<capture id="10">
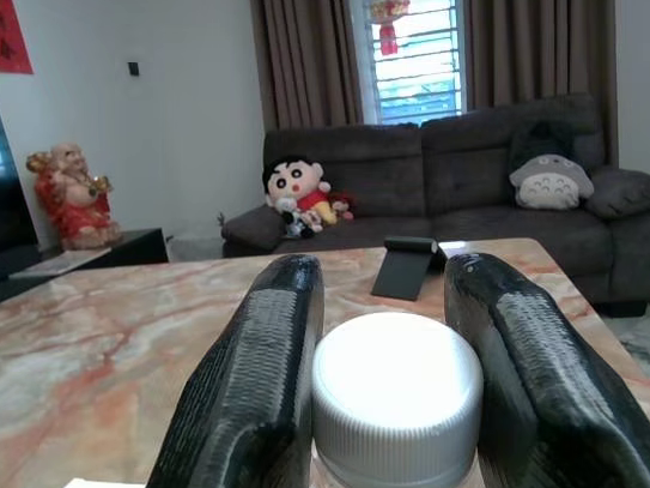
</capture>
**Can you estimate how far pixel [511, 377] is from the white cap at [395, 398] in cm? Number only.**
1.7

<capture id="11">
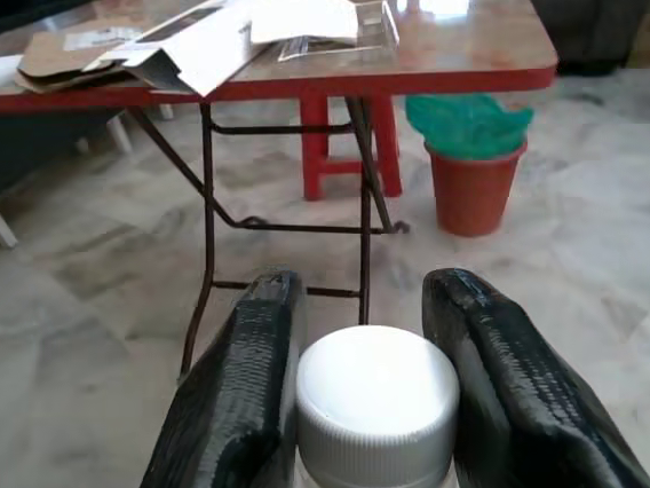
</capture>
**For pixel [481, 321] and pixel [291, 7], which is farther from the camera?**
pixel [291, 7]

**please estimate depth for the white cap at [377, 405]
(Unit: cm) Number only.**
7.1

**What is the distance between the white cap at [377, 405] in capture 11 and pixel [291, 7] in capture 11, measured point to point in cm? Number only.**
47.7

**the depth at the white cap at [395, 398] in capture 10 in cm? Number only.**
7.2

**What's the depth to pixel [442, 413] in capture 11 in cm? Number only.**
6.9

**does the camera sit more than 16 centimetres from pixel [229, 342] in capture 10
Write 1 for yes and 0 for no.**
0

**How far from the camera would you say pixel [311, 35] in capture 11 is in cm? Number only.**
44.9

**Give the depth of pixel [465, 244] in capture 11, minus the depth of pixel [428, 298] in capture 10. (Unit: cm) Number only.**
74.9

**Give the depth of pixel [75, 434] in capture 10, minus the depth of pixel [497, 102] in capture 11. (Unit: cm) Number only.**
-79.8

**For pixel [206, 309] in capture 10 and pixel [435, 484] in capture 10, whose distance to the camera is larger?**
pixel [206, 309] in capture 10

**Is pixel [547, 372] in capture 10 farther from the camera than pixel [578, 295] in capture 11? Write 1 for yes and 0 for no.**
0

